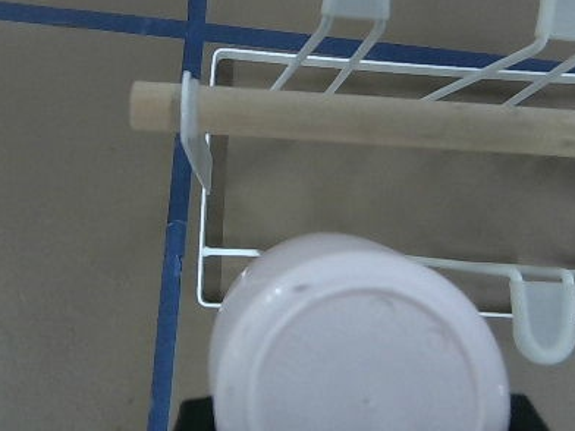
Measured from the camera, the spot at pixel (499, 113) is 7 in away.
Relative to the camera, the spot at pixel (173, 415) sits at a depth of 14 in.
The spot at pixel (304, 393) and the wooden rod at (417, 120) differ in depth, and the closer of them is the spot at pixel (304, 393).
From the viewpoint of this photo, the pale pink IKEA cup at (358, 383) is 5 in away.
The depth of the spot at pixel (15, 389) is 13 in.
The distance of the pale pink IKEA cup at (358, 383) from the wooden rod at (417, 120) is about 3 in.
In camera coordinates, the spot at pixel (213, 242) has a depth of 14 in.
